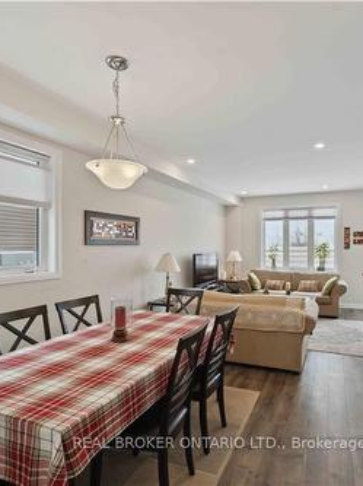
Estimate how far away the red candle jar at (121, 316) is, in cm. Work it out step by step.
Edge pixels: (120, 305), (120, 328)
Physical size ≈ 17.0 cm
Size in the image = 328 - 305 = 23 px
Focal length ≈ 310 px
Depth = focal length * physical size / size in the image = 310 * 17.0 / 23 = 229.1 cm
